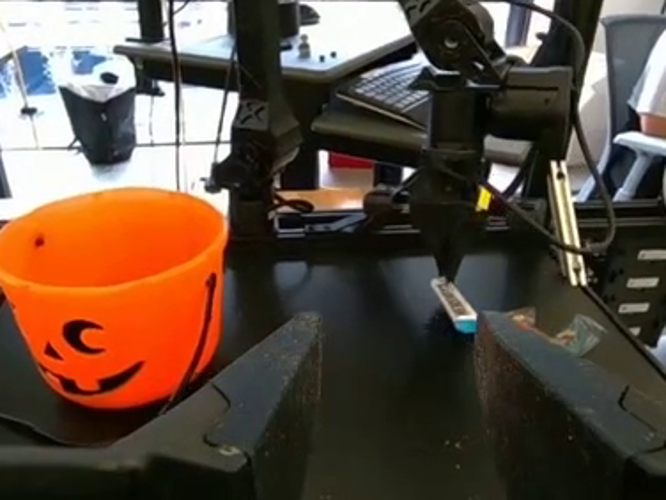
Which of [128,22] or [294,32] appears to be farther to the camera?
[128,22]

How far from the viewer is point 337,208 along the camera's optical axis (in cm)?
75.7

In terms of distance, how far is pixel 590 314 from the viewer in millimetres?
605

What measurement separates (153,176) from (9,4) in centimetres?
127.3

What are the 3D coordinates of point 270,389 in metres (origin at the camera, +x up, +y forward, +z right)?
(-0.018, 0.074, -0.008)

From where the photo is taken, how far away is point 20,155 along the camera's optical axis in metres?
3.205

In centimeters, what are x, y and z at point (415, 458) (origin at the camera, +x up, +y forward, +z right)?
(-15.7, 43.4, 6.2)

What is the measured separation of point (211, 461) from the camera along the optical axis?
57 millimetres

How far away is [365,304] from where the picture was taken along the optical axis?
1.989 feet

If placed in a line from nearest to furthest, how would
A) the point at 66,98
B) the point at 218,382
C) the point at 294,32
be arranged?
1. the point at 218,382
2. the point at 294,32
3. the point at 66,98

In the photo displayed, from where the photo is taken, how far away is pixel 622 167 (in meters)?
1.765

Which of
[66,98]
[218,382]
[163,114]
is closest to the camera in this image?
[218,382]

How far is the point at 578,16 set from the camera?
0.603 meters

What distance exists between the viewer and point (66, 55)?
3247mm

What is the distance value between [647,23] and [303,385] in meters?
2.199

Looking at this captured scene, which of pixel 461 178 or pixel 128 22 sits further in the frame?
pixel 128 22

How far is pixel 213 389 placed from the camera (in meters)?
0.075

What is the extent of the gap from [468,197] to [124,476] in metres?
0.529

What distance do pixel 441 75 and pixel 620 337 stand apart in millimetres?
311

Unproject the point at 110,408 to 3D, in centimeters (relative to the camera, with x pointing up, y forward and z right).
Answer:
(-12.8, 46.2, -18.0)

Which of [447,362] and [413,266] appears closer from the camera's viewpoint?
[447,362]

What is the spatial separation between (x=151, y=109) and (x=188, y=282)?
9.329 ft

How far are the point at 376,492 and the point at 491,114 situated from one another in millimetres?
333
